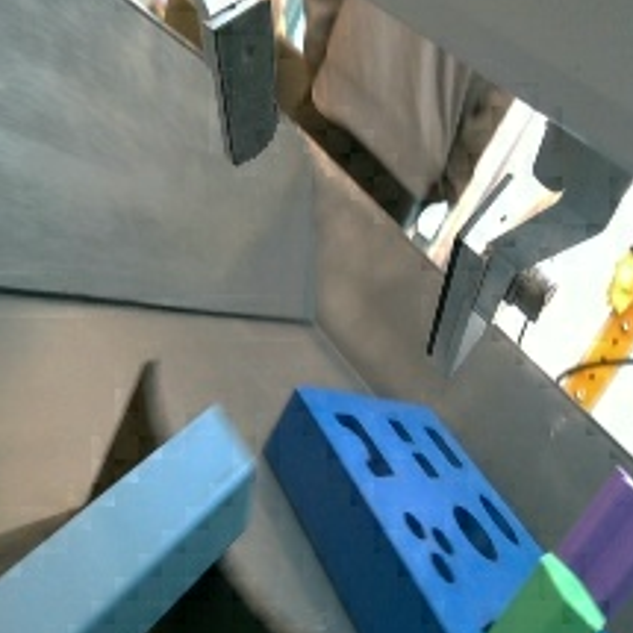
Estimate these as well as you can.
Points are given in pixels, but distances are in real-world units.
The vector from the spot at 401,142 to the spot at 98,154 has a length of 0.83m.
From the viewpoint of this photo, the spot at 313,360 is 0.55m away.
Relative to the camera, the spot at 98,154 sits at a depth of 0.36m.
The spot at 290,292 lies at a distance from the spot at 263,63 of about 0.42m.
The camera is separated from the spot at 401,142 by 1.07m.
The distance between the lens and the spot at 290,292 is 0.59m.
The depth gap between the spot at 263,63 and the farther spot at 101,192 is 0.19m.
The spot at 133,225 sits 0.39m from the camera.
